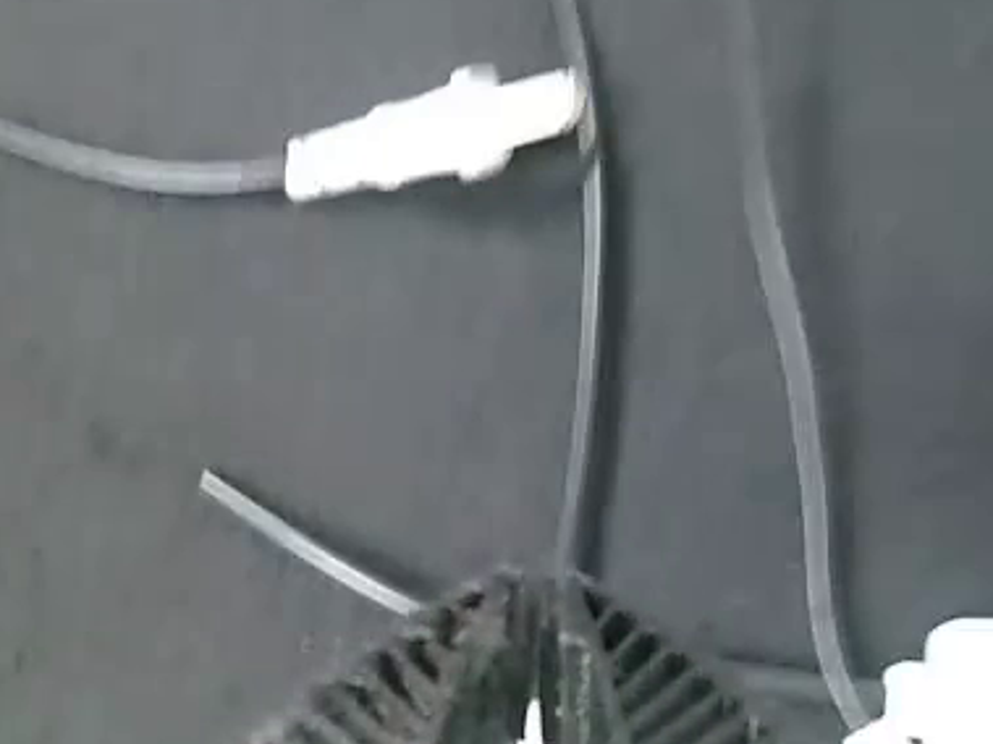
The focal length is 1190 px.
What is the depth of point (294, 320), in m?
0.218
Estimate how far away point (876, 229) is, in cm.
21.3
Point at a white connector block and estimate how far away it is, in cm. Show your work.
Location: (465, 127)
Edge pixels: (294, 198), (577, 79)
Size in the image = sqrt((577 - 294)**2 + (198 - 79)**2) = 307 px
Physical size ~ 5.6 cm
Depth = focal length * physical size / size in the image = 1190 * 5.6 / 307 = 21.7 cm
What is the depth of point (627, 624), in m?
0.121
